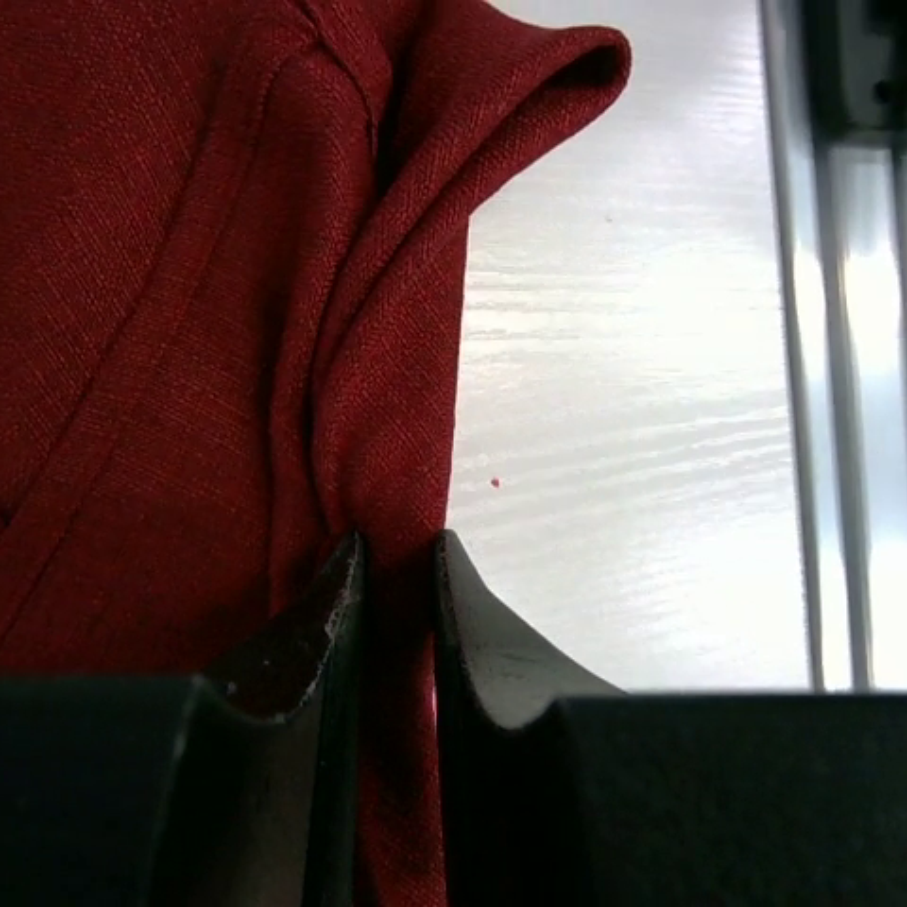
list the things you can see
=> red fabric, gripper fingers, white surface, metallic rail
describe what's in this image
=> A dark gripper is positioned with its two fingers on either side of a folded edge of dark red fabric, which lies on a shiny white surface next to a metallic rail.
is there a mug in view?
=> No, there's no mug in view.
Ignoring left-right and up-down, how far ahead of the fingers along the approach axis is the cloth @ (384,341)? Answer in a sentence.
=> It's 28 millimetres.
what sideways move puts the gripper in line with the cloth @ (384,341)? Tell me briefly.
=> Looks like 2 millimetres left.
